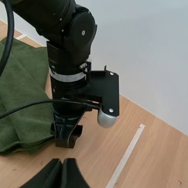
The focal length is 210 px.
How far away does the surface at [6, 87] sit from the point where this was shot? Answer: Roughly 472 millimeters.
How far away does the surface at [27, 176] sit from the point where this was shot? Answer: Roughly 367 millimeters.
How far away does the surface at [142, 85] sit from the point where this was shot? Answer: Roughly 561 millimeters.
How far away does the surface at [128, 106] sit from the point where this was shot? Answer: Roughly 583 millimeters.
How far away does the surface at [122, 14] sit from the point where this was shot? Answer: Roughly 494 millimeters.
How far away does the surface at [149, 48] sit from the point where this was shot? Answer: Roughly 502 millimeters.
